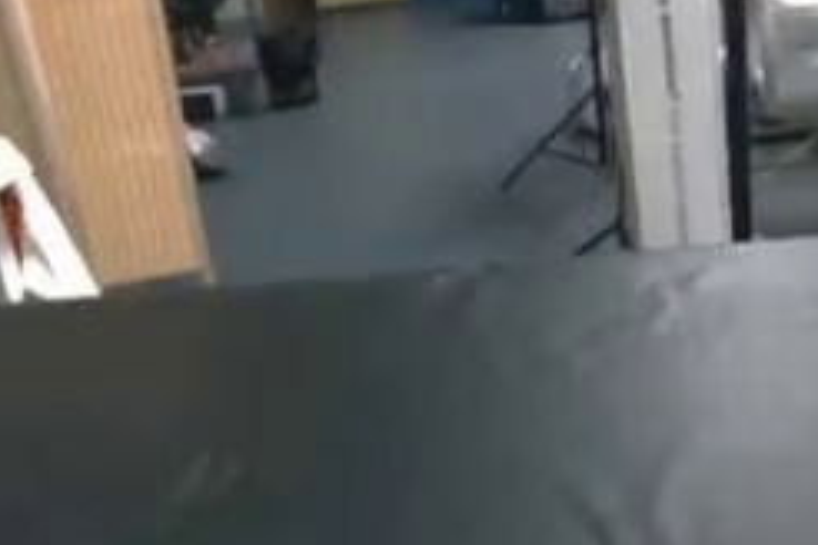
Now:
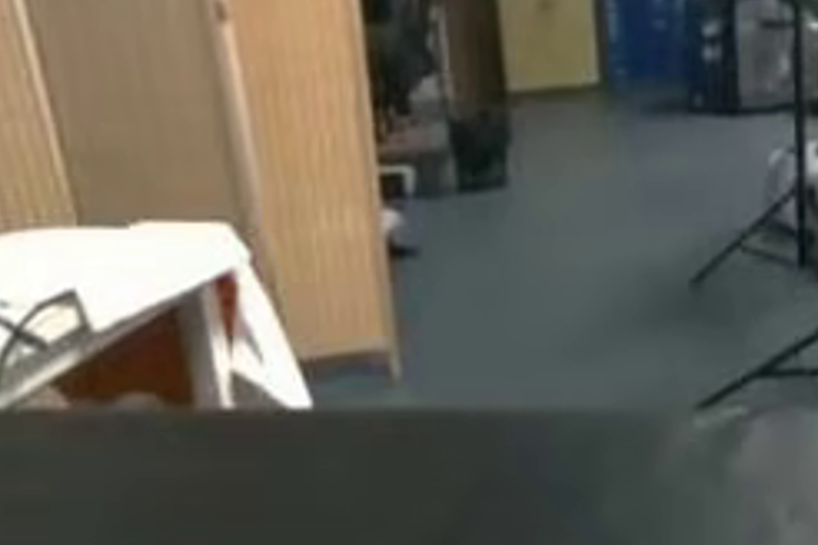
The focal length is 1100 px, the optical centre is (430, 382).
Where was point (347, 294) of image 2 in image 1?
[154, 216]
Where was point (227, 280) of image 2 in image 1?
[10, 194]
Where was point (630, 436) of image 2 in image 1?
[372, 296]
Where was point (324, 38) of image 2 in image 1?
out of view
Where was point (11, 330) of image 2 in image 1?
out of view
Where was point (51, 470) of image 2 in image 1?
out of view
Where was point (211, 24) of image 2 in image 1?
out of view
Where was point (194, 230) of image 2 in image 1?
out of view
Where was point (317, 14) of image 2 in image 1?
out of view
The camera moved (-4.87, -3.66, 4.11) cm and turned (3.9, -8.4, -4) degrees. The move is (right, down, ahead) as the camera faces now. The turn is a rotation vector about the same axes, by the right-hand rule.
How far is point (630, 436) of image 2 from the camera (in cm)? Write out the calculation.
In image 1: (372, 296)
Lens distortion: small
Corrected for the turn = (372, 296) rotated by (-3.9, 8.4, 4) degrees = (537, 373)
Disparity in x = 537 - 630 = -93 px
Pixels from centre = 537 - 430 = 107 px
Depth = (focal length · move right - pixels from centre · move ahead) / disparity = (1100 · (-4.87) - 107 · 4.11) / (-93) = (-5357 - 439.77) / (-93) = -5796.77 / (-93) = 62.3 cm
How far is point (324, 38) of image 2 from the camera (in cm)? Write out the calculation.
In image 1: out of view, so can't triangulate
Estimated depth ≈ 267.5 cm
